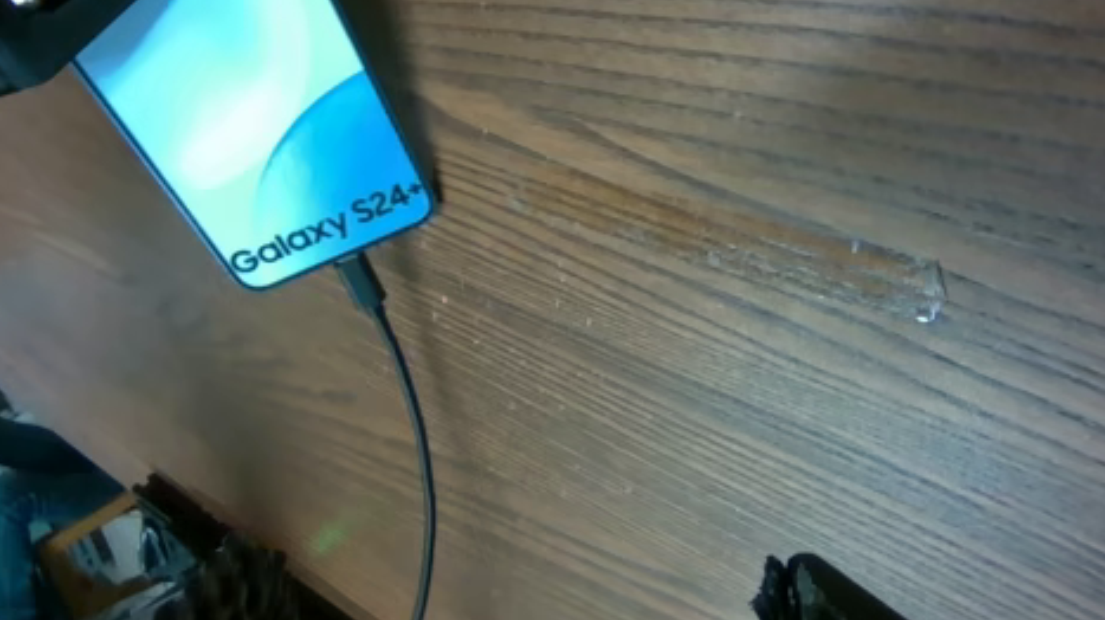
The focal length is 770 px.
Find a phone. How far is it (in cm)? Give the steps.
Position in the image: (223, 72)
Edges: (143, 160), (356, 48)
Size in the image = sqrt((356 - 143)^2 + (160 - 48)^2) = 241 px
Actual size: about 7.5 cm
Depth = focal length * actual size / size in the image = 770 * 7.5 / 241 = 24.0 cm
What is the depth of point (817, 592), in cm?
8.3
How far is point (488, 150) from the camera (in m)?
0.247
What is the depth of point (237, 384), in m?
0.431
